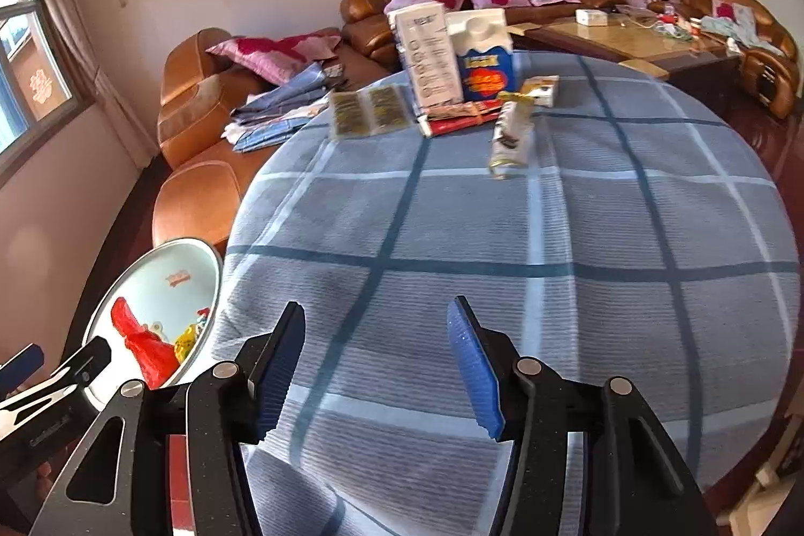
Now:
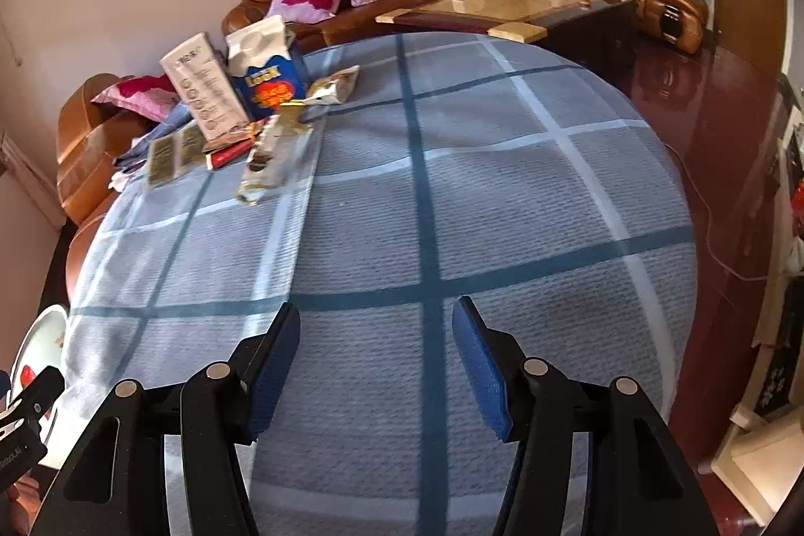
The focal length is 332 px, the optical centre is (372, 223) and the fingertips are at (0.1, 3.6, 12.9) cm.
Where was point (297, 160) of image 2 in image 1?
[532, 148]
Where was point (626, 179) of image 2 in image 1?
[768, 222]
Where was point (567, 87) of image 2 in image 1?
[726, 143]
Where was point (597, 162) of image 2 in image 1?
[751, 206]
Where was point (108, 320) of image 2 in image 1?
[312, 264]
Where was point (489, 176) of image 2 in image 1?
[691, 199]
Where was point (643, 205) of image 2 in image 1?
[778, 242]
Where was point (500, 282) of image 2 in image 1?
[710, 276]
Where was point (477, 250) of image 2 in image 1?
[694, 251]
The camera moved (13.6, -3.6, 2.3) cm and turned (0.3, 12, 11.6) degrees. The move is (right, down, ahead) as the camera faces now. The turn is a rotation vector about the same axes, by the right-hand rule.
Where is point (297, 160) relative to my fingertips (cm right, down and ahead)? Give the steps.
Match in image 1: (532, 148)
Lens distortion: too large to triangulate
Estimated depth ≈ 27.9 cm
Right of the camera ≈ -6.5 cm
Down from the camera ≈ -5.5 cm
From the fingertips = (right, down, depth) − fingertips = (-6.5, -5.5, 27.9) − (0.1, 3.6, 12.9) = (-6.6, -9.1, 15.0) cm
Would closing now pinch that exact spot? no
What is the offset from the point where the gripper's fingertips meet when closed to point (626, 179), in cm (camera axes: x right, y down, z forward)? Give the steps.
Match in image 1: (768, 222)
Lens distortion: too large to triangulate
Estimated depth ≈ 15.7 cm
Right of the camera ≈ 15.5 cm
Down from the camera ≈ -2.7 cm
From the fingertips = (right, down, depth) − fingertips = (15.5, -2.7, 15.7) − (0.1, 3.6, 12.9) = (15.4, -6.3, 2.8) cm
Would closing now pinch that exact spot? no
